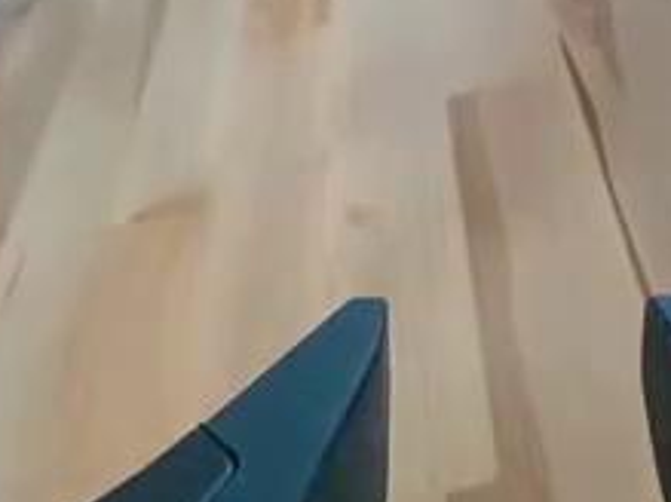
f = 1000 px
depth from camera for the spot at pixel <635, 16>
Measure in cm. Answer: 33.7 centimeters
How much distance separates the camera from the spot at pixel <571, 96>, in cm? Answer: 32.2 centimeters
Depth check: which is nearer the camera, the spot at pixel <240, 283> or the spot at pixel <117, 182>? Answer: The spot at pixel <240, 283>
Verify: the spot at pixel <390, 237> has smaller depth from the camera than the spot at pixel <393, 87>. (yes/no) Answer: Yes
